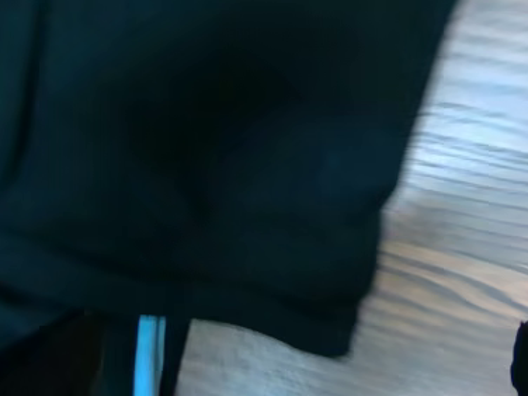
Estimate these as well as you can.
**to reach the blue strip at (150, 364) do the jaws go right? Write 1 for yes and 0 for no.**
0

**Homework: given the wrist camera view, must the robot's hand move up or down to point directly at the black cloth at (142, 106)?**
Up

**How far forward, along the gripper's axis, is the blue strip at (150, 364) from the tips of the jaws in inches? Round it.**
Approximately 2 inches

**Which way, up or down in its own camera frame, should the end effector shift to point directly at the blue strip at (150, 364)?**
Down

**Should the end effector go left or right so it's aligned with the black cloth at (142, 106)?**
Left

**Would the hand remain short of the black cloth at (142, 106) following a 1 inch forward move along its axis? Write 1 for yes and 0 for no.**
1

